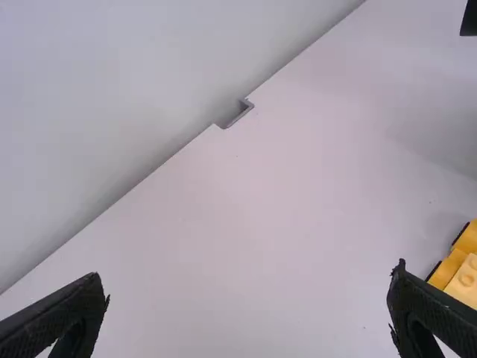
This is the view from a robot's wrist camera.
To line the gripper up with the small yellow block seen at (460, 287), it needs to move 16.8 centimetres to the right.
